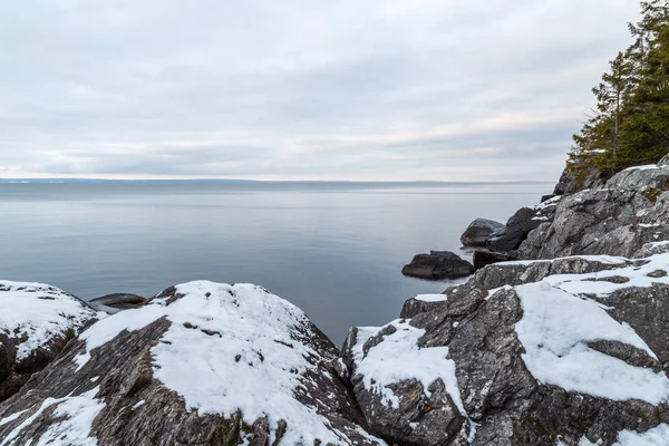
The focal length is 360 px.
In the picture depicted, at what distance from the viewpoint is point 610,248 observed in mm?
15852

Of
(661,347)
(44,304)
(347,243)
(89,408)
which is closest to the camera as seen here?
(89,408)

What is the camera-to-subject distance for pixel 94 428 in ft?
19.6

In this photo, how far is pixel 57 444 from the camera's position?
5.68 m

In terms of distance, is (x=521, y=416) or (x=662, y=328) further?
(x=662, y=328)

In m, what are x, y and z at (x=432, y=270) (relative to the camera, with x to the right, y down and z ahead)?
(8.43, 4.09, 31.53)

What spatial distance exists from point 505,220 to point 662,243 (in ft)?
207

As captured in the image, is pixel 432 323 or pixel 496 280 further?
pixel 496 280

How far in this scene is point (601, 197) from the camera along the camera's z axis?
22.1m

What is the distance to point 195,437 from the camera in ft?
18.9

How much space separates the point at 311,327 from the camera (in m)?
12.1

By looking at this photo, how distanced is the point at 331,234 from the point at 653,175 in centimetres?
4054

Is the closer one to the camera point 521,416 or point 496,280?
point 521,416

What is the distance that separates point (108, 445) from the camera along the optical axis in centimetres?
568

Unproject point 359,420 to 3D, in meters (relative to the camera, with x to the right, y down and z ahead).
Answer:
(0.53, 4.22, 7.78)

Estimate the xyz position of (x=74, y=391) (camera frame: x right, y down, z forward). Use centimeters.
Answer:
(-543, 352, 761)

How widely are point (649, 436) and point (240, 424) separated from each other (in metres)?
7.08

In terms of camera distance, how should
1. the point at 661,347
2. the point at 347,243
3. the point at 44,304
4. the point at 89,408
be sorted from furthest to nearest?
the point at 347,243, the point at 44,304, the point at 661,347, the point at 89,408

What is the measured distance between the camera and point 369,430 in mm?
7531

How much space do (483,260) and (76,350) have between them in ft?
101

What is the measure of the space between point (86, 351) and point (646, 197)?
26834 mm

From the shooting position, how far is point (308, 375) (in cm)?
873

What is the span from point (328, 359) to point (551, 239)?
2033 cm
